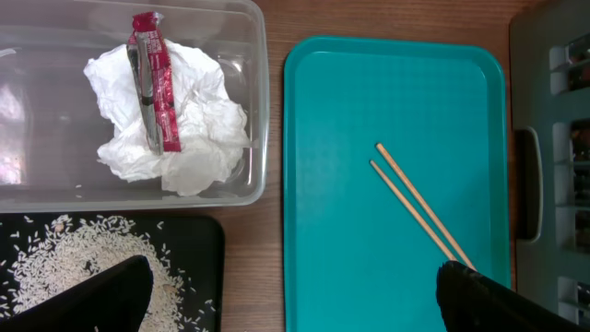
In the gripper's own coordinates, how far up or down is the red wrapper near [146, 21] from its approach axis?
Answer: Go 72 mm up.
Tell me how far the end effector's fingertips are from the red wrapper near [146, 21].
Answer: The gap is 254 mm.
